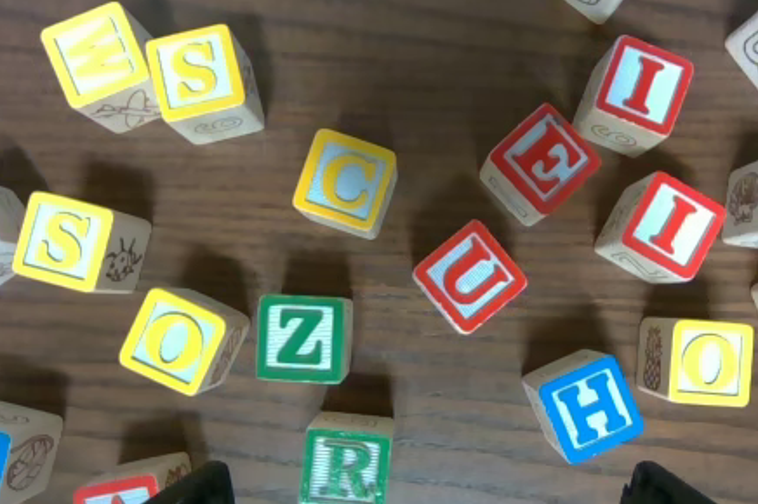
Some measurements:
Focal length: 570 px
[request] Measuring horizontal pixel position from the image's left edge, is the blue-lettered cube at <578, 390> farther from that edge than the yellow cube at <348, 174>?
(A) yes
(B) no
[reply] (A) yes
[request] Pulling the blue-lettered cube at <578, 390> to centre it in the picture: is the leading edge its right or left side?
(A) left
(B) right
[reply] (A) left
